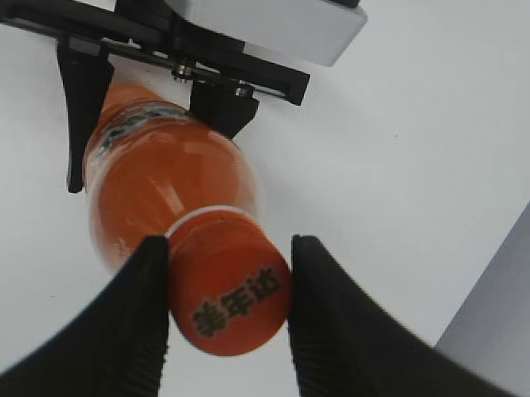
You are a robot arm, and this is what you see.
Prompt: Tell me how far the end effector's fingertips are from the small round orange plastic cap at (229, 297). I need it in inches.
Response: 0.5 in

